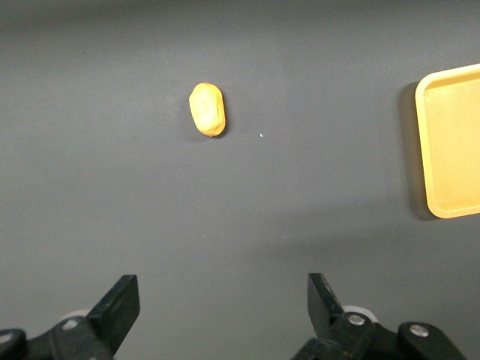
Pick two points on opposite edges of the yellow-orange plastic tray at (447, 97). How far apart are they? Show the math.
True size ≈ 26.4 cm
Edges: (447, 70), (447, 217)
Apparent size = 217 - 70 = 147 px
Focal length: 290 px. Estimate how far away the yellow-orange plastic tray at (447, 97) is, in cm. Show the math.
Depth = focal length · true size / apparent size = 290 · 26.4 / 147 = 52.1 cm
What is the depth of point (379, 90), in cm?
53.2
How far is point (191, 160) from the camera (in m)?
0.56
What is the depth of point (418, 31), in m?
0.52
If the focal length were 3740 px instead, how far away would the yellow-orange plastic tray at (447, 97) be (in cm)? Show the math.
Depth = focal length · true size / apparent size = 3740 · 26.4 / 147 = 671.7 cm
